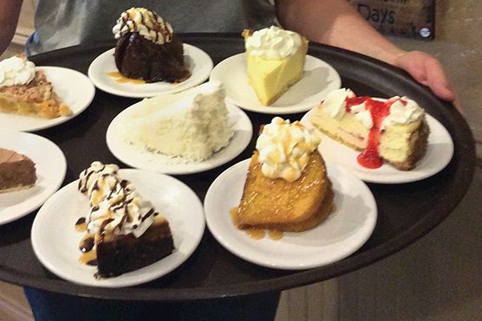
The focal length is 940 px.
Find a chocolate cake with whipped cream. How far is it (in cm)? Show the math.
Location: (120, 224)
Edge pixels: (91, 163), (142, 266)
Size in pixels = sqrt((142 - 91)**2 + (266 - 163)**2) = 115 px
Actual size ~ 11.2 cm
Distance from the camera = focal length * actual size / size in pixels = 940 * 11.2 / 115 = 91.5 cm
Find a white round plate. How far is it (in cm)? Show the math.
Location: (76, 205)
Edge pixels: (33, 245), (202, 214)
Size in pixels = sqrt((202 - 33)**2 + (245 - 214)**2) = 172 px
Actual size ~ 17.6 cm
Distance from the camera = focal length * actual size / size in pixels = 940 * 17.6 / 172 = 96.2 cm
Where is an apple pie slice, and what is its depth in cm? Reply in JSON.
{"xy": [16, 89], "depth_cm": 116.6}
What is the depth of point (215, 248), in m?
0.934
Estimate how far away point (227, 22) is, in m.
1.267
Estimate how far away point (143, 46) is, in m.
1.181
